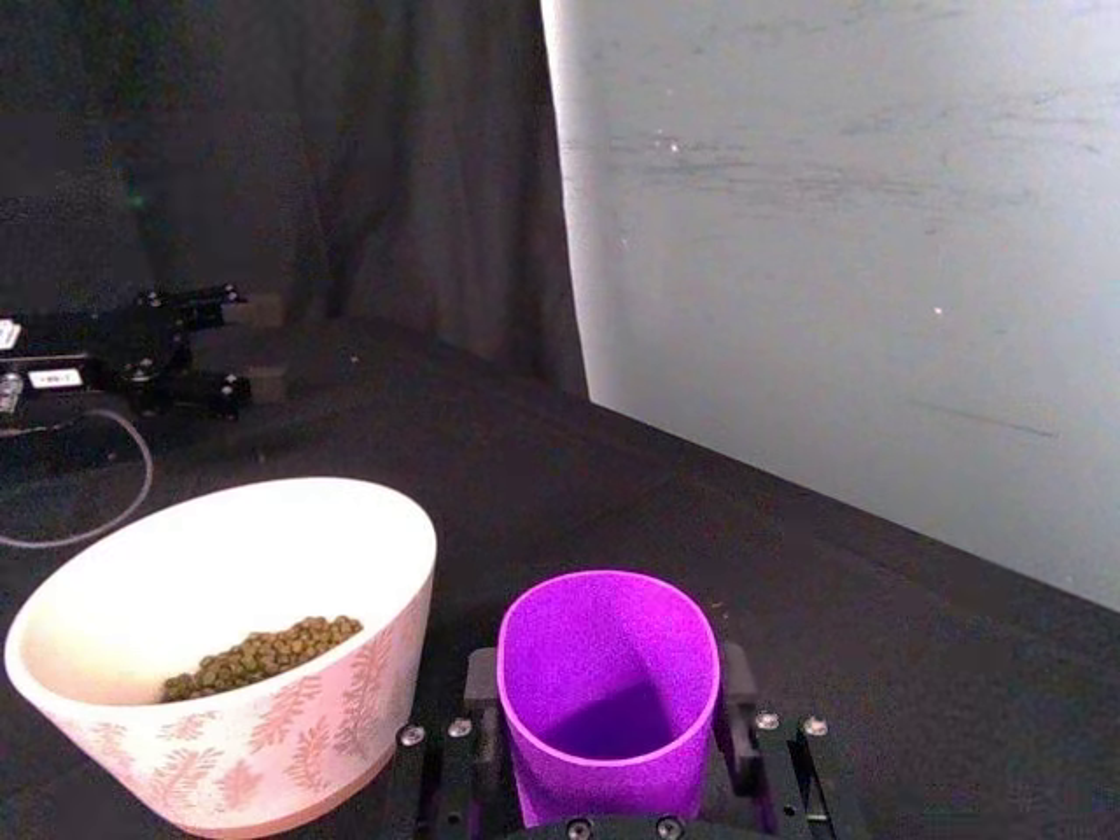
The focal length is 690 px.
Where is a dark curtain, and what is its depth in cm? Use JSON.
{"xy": [349, 160], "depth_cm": 83.6}
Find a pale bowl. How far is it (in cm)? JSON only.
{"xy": [228, 580], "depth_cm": 29.0}
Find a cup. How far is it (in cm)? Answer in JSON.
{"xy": [608, 672], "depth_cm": 17.2}
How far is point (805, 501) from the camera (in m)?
0.397
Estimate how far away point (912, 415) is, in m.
0.659
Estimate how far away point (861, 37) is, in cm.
59.4
